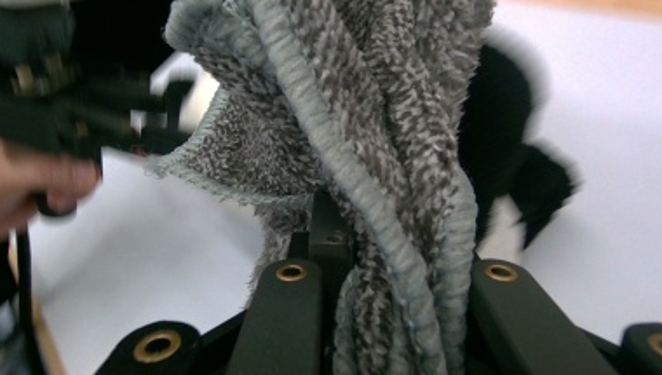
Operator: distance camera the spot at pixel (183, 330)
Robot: 0.062 m from the camera.
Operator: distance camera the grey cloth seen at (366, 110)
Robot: 0.080 m from the camera.
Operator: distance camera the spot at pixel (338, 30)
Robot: 0.078 m from the camera.
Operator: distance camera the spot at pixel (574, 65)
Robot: 0.281 m from the camera.
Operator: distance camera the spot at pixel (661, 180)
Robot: 0.219 m from the camera.
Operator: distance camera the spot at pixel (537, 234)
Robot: 0.230 m from the camera.
